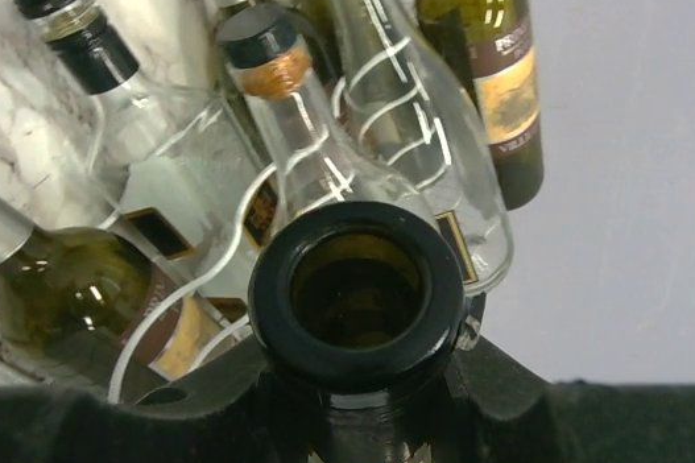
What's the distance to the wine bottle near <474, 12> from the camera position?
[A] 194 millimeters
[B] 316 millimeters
B
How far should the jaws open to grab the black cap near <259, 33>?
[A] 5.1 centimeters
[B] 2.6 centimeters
B
